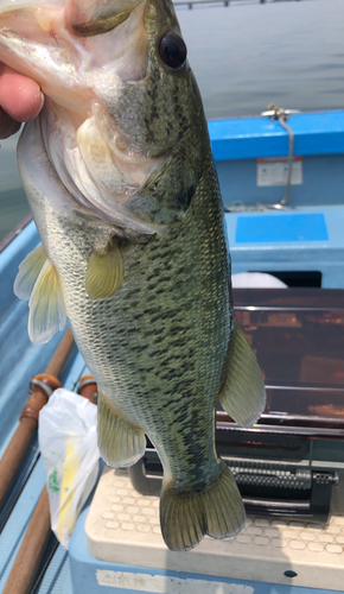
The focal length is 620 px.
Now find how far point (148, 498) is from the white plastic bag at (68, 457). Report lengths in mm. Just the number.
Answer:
126
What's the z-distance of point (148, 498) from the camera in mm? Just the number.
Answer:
594
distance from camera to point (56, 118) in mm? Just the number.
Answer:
356
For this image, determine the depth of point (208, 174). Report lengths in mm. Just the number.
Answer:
380
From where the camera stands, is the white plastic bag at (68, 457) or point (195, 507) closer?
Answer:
point (195, 507)
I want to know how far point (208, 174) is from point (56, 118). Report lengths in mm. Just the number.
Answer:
95
